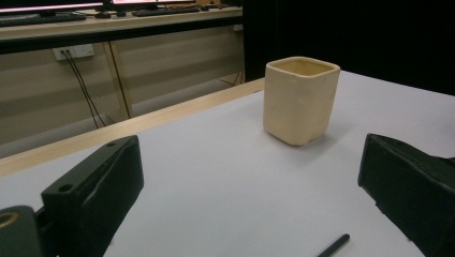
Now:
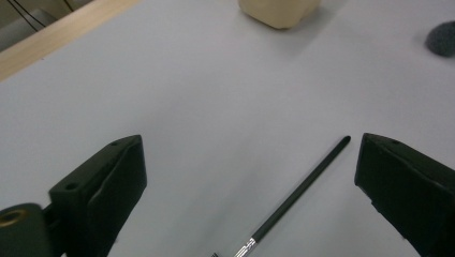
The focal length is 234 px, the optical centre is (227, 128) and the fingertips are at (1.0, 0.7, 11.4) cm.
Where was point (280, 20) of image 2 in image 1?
[293, 138]
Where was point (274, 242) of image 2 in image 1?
out of view
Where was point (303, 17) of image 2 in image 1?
[311, 139]
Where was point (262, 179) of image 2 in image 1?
out of view
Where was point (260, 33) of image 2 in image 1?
[277, 147]
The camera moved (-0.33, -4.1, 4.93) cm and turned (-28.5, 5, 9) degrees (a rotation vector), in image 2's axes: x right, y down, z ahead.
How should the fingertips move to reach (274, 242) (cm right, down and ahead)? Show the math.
Match in image 1: out of view, so can't triangulate
Depth by eye ~ 16.1 cm
Right of the camera = (x - centre x) * depth / focal length = (274 - 227) * 16.1 / 234 = 3.2 cm
Down from the camera = (y - centre y) * depth / focal length = (242 - 128) * 16.1 / 234 = 7.8 cm
From the fingertips = (right, down, depth) - fingertips = (3.2, 7.8, 16.1) - (1.0, 0.7, 11.4) = (2.2, 7.1, 4.7) cm
Would the fingertips close on that exact spot? no
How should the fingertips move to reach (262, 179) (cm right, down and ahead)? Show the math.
Match in image 1: out of view, so can't triangulate
Depth by eye ~ 18.4 cm
Right of the camera = (x - centre x) * depth / focal length = (262 - 227) * 18.4 / 234 = 2.8 cm
Down from the camera = (y - centre y) * depth / focal length = (179 - 128) * 18.4 / 234 = 4.0 cm
From the fingertips = (right, down, depth) - fingertips = (2.8, 4.0, 18.4) - (1.0, 0.7, 11.4) = (1.8, 3.3, 7.0) cm
Would the fingertips close on that exact spot? no
